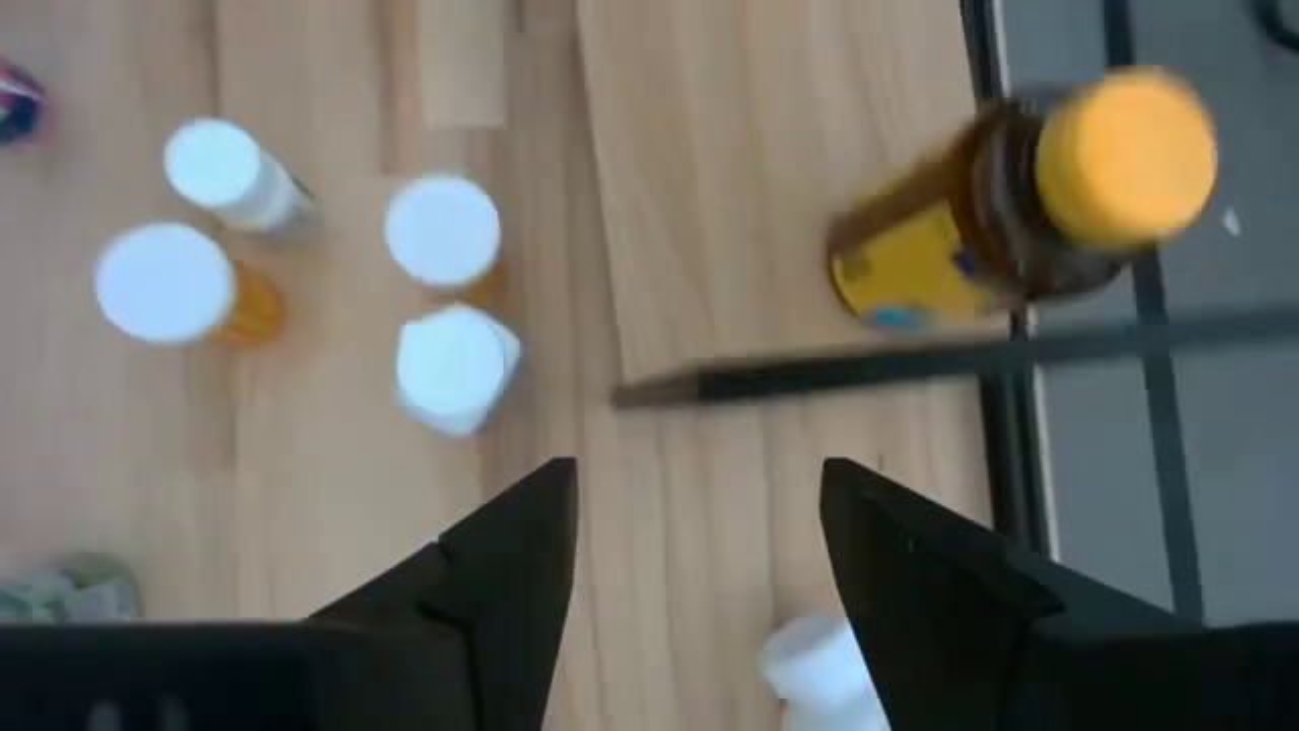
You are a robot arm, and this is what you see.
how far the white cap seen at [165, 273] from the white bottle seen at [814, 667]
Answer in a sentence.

The direct distance between the white cap seen at [165, 273] and the white bottle seen at [814, 667] works out to 30.6 centimetres.

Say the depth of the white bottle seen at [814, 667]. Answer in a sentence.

The range from the camera to the white bottle seen at [814, 667] is 28.9 centimetres.

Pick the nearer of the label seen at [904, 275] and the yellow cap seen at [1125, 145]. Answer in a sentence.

When the label seen at [904, 275] and the yellow cap seen at [1125, 145] are compared by distance to the camera, the closer is the yellow cap.

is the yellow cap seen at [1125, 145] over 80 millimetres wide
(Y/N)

N.

